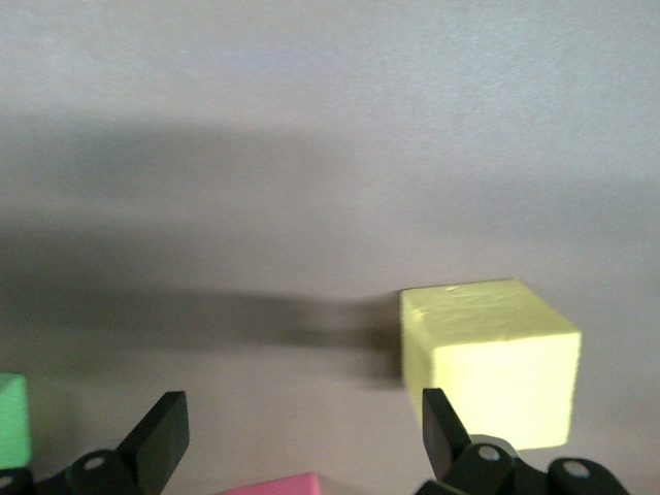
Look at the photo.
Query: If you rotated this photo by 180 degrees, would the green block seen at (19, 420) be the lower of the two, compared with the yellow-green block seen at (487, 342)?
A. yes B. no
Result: B.
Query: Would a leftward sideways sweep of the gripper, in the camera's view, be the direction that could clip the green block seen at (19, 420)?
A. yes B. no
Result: A.
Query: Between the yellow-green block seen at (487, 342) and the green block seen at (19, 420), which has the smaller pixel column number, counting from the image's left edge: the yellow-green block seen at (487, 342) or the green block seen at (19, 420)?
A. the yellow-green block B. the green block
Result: B.
